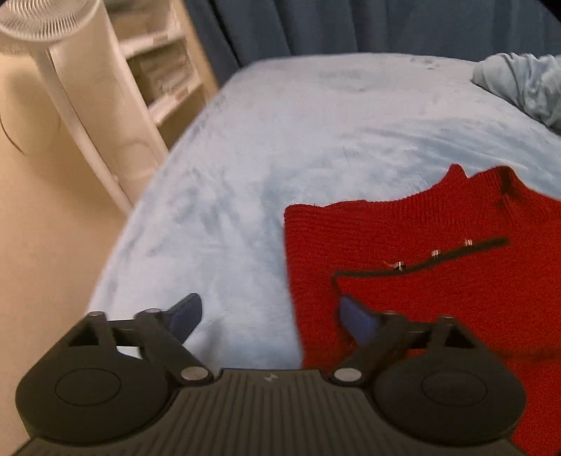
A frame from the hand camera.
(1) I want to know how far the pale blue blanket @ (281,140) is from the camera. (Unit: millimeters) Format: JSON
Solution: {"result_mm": 400}
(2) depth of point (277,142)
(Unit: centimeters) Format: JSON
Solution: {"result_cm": 39.5}
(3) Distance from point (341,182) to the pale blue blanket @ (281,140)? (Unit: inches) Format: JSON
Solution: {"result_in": 6.0}
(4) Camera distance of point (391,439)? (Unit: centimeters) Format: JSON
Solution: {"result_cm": 3.6}
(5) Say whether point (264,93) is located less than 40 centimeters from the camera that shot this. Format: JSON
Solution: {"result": false}
